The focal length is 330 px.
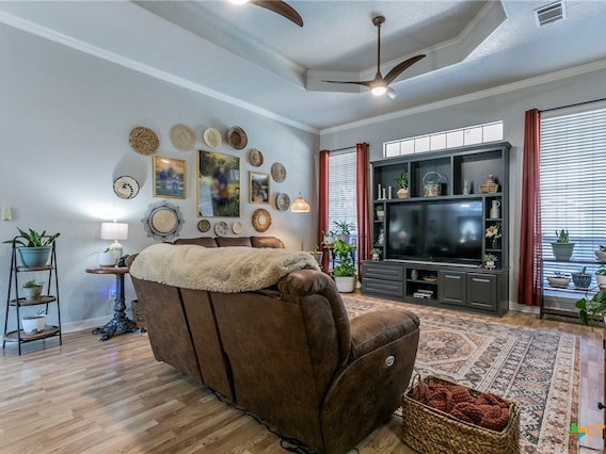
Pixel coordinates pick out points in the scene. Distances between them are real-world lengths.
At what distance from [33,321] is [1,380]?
799mm

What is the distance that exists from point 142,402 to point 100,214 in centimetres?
266

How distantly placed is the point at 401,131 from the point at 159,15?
4104 mm

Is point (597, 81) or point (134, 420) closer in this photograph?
point (134, 420)

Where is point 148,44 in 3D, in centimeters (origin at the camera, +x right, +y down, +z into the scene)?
(-177, -211, 388)

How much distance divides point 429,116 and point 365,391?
16.6ft

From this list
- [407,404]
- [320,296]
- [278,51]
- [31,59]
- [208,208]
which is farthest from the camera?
[208,208]

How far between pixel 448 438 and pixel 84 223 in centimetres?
421

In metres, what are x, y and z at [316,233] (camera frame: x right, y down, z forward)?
(0.30, 0.15, 7.04)

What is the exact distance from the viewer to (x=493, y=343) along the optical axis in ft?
10.6

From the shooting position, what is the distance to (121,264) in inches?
152

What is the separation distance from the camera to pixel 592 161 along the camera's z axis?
399 centimetres

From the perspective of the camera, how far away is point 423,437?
5.44ft

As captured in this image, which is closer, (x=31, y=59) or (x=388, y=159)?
(x=31, y=59)

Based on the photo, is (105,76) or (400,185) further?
(400,185)

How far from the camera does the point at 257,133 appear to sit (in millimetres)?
5907

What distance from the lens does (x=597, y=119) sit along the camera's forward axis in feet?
13.0

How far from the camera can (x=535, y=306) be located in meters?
4.32

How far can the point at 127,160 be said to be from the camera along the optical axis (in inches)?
171

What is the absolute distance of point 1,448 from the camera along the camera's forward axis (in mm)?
1825

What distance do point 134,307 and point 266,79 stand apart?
11.3ft

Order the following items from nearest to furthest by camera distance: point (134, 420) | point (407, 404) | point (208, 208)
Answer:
point (407, 404) < point (134, 420) < point (208, 208)

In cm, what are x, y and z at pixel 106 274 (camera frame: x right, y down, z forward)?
(-227, 55, 391)
